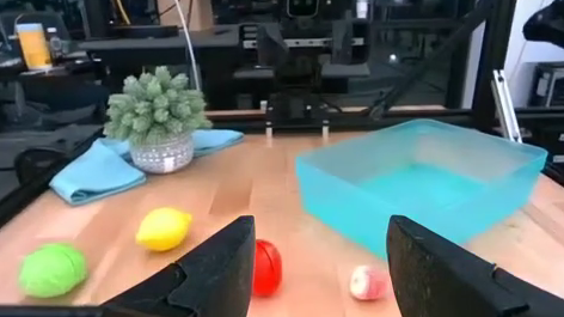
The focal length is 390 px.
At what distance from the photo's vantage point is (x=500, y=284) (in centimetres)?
6.7

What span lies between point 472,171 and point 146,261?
17.20 inches

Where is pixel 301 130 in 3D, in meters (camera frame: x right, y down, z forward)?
(0.038, -0.052, 0.744)

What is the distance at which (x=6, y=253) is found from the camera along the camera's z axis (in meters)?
0.406

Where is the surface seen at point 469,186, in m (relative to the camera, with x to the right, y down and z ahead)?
(0.256, 0.038, 0.524)

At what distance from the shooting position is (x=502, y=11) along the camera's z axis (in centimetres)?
66.3

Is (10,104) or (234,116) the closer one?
(234,116)

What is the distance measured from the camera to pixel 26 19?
2456mm

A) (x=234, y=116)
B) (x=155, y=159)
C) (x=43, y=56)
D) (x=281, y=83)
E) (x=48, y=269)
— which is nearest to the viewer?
(x=48, y=269)

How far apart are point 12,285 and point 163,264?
0.135 m

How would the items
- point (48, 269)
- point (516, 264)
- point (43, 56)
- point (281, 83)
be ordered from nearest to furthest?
point (48, 269), point (516, 264), point (281, 83), point (43, 56)

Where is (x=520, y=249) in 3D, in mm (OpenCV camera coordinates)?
(244, 93, 388)

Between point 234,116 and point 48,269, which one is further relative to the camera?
point 234,116

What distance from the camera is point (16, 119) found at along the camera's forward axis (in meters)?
3.476

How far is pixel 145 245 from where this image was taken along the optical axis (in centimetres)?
38.7

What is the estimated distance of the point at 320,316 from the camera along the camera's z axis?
0.313 meters

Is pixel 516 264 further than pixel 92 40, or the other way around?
pixel 92 40

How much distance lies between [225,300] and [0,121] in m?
4.232

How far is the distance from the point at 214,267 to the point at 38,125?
3.851 m

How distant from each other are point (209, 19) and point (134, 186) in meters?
0.929

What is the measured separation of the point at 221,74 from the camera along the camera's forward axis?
3.381ft

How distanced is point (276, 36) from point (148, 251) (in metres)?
0.317

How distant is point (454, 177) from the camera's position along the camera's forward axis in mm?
549
